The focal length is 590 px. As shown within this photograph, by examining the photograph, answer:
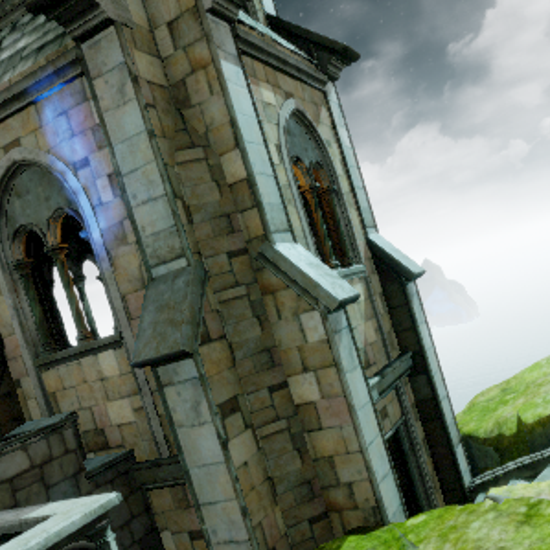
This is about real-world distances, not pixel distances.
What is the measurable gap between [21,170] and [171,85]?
2.76m

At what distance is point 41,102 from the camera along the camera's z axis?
9.28 meters

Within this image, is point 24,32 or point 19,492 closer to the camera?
point 19,492

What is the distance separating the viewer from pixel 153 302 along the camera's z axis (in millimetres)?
8286

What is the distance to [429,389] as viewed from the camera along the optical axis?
463 inches

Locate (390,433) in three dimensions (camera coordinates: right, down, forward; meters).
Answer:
(2.10, 2.85, 10.20)

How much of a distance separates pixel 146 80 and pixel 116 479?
572 centimetres

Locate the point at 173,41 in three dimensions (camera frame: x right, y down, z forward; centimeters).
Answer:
(-140, -333, 897)

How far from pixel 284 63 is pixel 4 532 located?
27.4 feet

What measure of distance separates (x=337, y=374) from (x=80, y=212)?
4566mm

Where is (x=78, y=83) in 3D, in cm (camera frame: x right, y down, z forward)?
(-273, -267, 892)

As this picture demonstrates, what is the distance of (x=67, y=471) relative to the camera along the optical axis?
26.5 ft

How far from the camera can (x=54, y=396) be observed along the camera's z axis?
981 cm

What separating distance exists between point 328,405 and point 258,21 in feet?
26.0

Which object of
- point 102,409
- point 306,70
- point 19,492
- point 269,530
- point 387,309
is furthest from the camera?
point 387,309

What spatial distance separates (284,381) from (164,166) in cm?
344

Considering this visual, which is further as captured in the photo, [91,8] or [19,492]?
[91,8]

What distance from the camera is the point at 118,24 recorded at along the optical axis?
27.6 ft

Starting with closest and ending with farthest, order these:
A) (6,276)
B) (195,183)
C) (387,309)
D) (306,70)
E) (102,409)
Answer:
(195,183) < (102,409) < (6,276) < (306,70) < (387,309)

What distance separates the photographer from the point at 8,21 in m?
10.6

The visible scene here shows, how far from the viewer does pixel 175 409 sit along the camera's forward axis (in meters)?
8.02

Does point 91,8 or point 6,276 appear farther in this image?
point 6,276

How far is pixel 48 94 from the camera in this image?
9.17m
